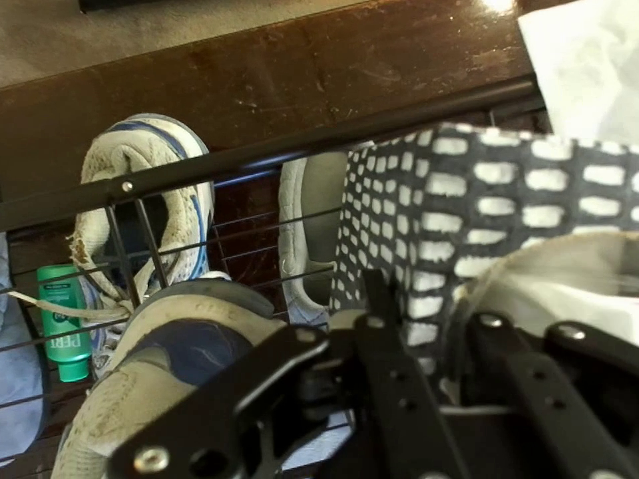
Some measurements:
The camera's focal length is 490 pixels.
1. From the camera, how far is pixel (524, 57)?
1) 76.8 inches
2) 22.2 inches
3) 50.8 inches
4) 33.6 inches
2
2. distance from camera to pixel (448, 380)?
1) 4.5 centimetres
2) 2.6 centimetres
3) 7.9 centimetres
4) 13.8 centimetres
4
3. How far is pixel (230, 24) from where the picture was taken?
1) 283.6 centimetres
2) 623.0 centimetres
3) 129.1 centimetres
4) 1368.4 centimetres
3
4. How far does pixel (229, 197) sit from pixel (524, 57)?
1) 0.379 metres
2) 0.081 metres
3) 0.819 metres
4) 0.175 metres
1
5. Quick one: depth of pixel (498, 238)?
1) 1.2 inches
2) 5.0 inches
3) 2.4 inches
2
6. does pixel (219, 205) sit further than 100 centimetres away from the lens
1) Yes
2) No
2
